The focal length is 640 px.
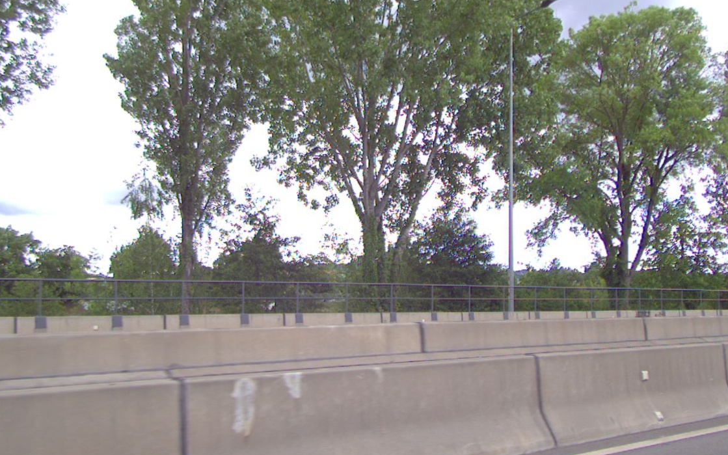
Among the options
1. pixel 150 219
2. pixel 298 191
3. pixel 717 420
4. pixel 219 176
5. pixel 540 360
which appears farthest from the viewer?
pixel 298 191

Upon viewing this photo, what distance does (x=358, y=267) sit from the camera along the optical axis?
1027 inches

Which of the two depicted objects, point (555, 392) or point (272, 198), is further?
point (272, 198)

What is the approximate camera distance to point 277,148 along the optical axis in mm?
25876

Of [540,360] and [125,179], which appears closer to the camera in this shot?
[540,360]

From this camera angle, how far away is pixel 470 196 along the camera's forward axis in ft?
97.6

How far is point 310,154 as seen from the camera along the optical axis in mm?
28712

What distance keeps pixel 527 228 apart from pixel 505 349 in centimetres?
3692

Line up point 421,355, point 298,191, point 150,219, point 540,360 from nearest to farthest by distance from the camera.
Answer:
1. point 421,355
2. point 540,360
3. point 150,219
4. point 298,191

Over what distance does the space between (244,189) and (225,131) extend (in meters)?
6.31

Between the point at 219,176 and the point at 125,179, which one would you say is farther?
the point at 125,179

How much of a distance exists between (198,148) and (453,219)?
17.4m

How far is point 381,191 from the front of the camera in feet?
86.6

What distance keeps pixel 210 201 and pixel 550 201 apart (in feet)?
80.6

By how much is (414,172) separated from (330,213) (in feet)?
23.4

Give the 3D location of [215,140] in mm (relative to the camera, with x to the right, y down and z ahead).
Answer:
(-4739, -2658, 20300)

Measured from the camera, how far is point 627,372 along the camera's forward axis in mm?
7032

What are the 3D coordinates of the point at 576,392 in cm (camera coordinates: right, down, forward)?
(210, 158, 646)

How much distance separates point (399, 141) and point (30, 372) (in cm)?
2355

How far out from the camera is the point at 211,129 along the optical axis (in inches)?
804

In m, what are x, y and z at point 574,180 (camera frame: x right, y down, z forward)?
(10.81, -2.28, 34.38)

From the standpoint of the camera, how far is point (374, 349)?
535 cm

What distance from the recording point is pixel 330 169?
28.0 metres
